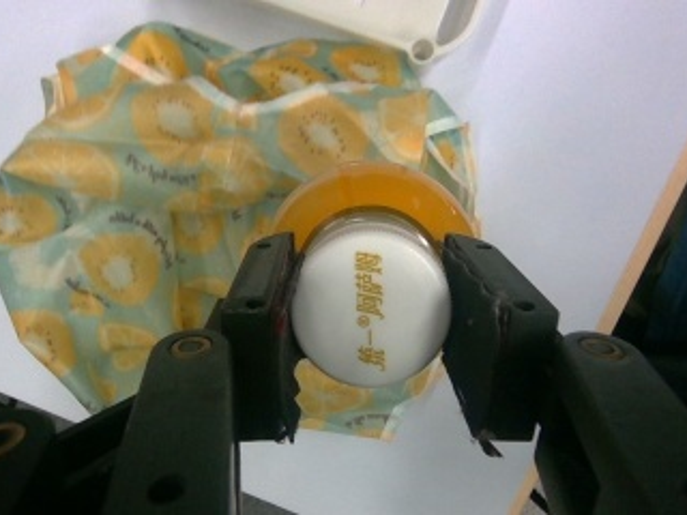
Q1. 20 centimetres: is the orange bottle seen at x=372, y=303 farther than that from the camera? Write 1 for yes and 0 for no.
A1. 0

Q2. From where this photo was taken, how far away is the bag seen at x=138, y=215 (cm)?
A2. The bag seen at x=138, y=215 sits 26.3 centimetres from the camera.

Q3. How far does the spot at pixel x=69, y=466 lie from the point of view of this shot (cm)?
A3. The spot at pixel x=69, y=466 sits 6.3 centimetres from the camera.

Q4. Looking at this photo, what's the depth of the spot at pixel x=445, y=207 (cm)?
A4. The range from the camera to the spot at pixel x=445, y=207 is 12.2 centimetres.

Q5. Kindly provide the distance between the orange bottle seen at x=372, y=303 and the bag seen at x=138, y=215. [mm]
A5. The straight-line distance between the orange bottle seen at x=372, y=303 and the bag seen at x=138, y=215 is 214 millimetres.

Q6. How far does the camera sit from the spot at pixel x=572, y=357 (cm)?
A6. Looking through the camera, the spot at pixel x=572, y=357 is about 7.0 centimetres away.

